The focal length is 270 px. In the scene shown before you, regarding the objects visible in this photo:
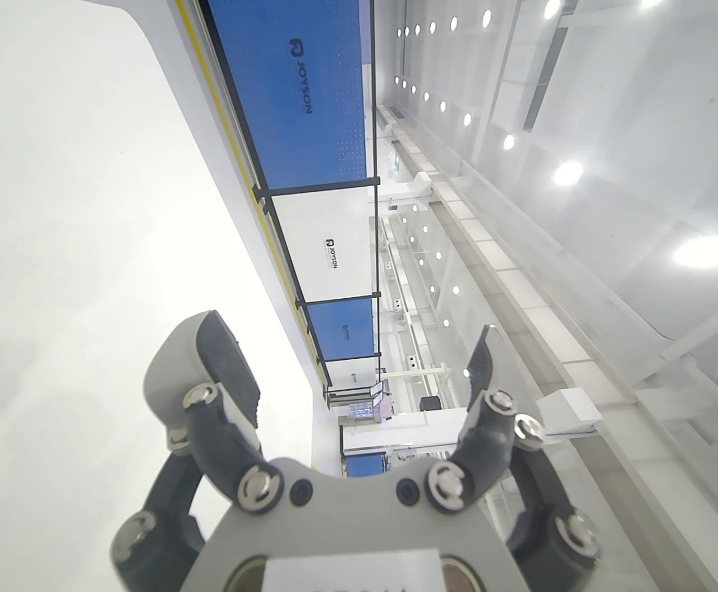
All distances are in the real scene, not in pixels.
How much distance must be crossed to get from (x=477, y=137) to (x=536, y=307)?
3.891m

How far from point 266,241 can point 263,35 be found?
128.5 centimetres

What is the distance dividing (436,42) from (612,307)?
7817mm

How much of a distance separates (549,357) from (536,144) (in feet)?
10.925

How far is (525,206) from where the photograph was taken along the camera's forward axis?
4.277 m

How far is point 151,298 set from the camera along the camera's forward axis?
26.2 cm

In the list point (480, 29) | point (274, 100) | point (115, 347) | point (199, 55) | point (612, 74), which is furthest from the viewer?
point (480, 29)

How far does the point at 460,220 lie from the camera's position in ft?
17.481

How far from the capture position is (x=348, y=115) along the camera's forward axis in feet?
5.949

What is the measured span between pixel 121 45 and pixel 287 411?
2.215 feet

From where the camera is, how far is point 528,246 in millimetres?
4290

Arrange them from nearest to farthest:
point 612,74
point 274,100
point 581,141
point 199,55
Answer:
point 199,55 < point 274,100 < point 612,74 < point 581,141

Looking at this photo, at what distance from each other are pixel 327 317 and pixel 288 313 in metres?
0.592

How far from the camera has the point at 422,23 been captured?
6.852 meters

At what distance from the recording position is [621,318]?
119.43 inches

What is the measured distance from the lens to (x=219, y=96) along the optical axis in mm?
1664

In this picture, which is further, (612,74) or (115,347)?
(612,74)

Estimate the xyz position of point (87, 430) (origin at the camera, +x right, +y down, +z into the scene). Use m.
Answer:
(-0.206, 0.089, 0.188)

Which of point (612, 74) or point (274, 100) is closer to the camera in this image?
point (274, 100)

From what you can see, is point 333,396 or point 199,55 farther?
point 333,396

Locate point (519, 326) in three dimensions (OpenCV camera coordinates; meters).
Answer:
(2.760, 0.216, 4.240)

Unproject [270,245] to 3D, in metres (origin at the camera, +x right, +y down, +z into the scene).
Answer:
(-0.744, -0.586, 2.178)

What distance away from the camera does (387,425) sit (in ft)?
16.520
